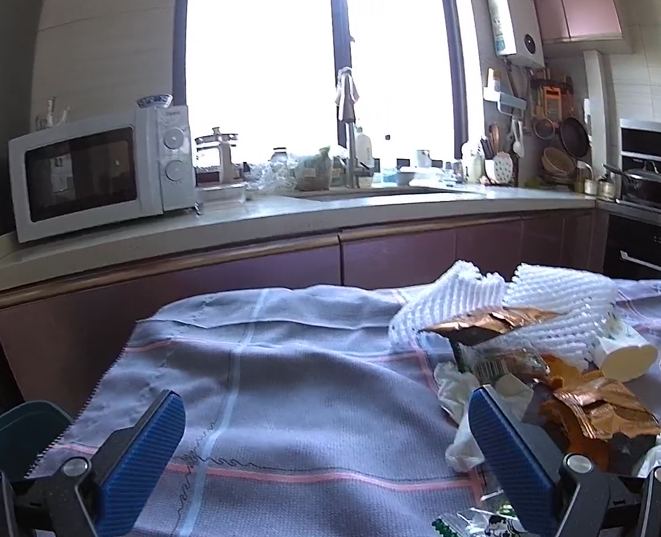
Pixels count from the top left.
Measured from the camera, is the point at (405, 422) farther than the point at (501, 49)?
No.
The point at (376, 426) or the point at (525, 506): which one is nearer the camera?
The point at (525, 506).
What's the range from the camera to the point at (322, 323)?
362mm.
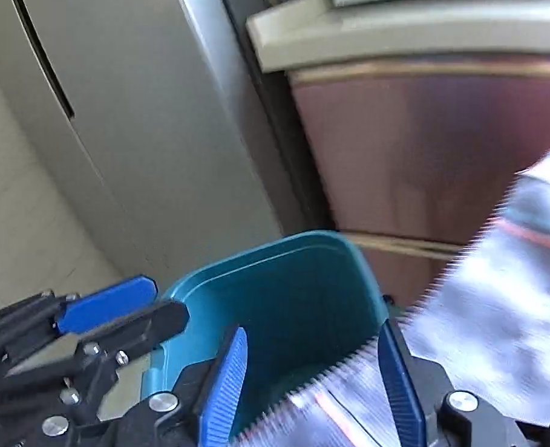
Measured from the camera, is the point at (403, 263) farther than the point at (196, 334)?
Yes.
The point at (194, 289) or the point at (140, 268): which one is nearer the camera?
The point at (194, 289).
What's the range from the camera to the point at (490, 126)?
408mm.
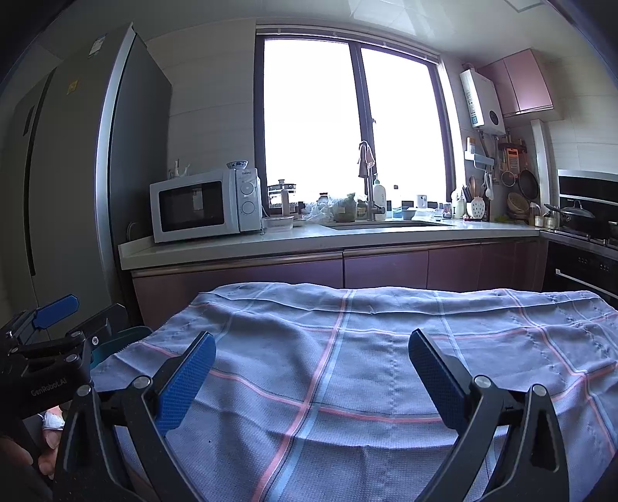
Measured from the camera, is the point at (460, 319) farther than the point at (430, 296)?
No.
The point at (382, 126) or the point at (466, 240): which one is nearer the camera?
The point at (466, 240).
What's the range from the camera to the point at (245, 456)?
133mm.
